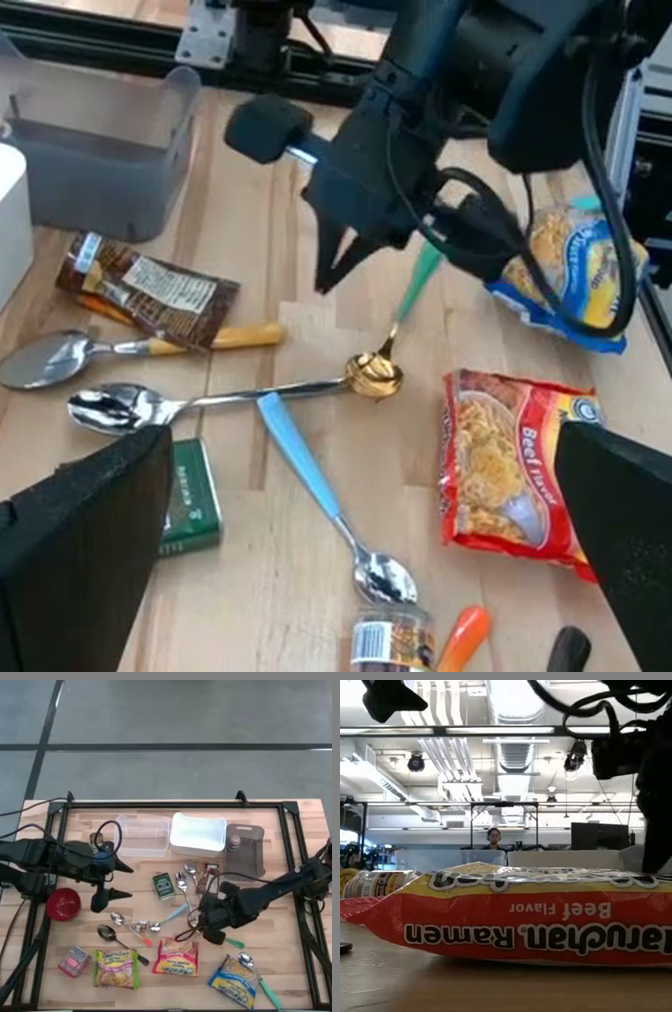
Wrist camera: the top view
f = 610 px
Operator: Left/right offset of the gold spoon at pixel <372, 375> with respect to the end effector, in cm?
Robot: 2.9 to the right
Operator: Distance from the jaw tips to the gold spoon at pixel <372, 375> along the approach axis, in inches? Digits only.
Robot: 11.3
